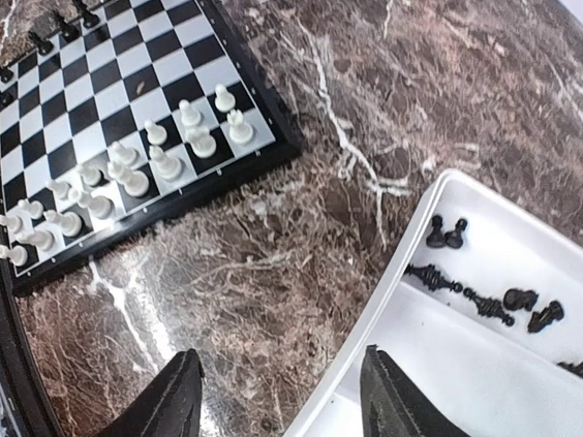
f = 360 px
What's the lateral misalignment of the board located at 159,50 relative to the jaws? 11 centimetres left
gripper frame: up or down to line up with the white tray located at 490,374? down
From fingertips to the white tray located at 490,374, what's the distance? 21 centimetres
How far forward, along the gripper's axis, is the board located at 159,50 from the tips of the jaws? 27 centimetres
